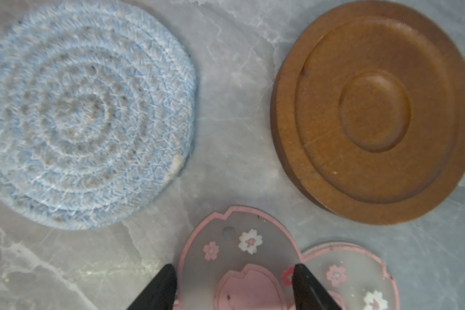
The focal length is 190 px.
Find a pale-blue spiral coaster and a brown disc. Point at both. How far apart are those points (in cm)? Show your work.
Pale-blue spiral coaster: pixel (80, 109), depth ≈ 9.2 cm
Brown disc: pixel (374, 105), depth ≈ 10.3 cm
Gap in the image plane ≈ 15.0 cm
Depth gap = 10.3 - 9.2 = 1.1 cm
Straight-line distance = sqrt(gap in the image plane^2 + depth gap^2) = sqrt(15.0^2 + 1.1^2) = 15.0 cm
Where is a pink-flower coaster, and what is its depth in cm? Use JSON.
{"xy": [239, 257], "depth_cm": 10.1}
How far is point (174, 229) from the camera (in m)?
0.100
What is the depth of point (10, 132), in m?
0.090
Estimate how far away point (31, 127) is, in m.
0.091
